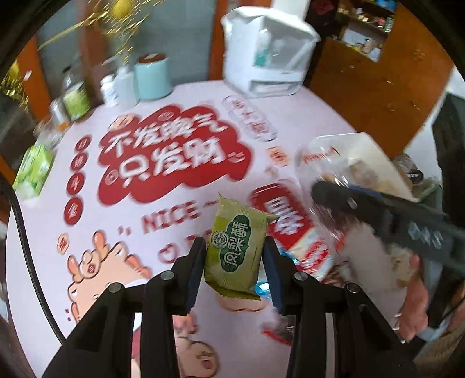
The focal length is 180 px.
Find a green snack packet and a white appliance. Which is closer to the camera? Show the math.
Green snack packet: pixel (234, 248), depth ≈ 11.0 cm
White appliance: pixel (270, 46), depth ≈ 37.1 cm
Depths: 11.0 < 37.1
Closer: green snack packet
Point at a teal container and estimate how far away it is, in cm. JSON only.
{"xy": [152, 76], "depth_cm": 37.5}
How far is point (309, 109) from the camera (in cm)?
52.5
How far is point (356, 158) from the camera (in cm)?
39.5
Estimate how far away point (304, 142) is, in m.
0.412
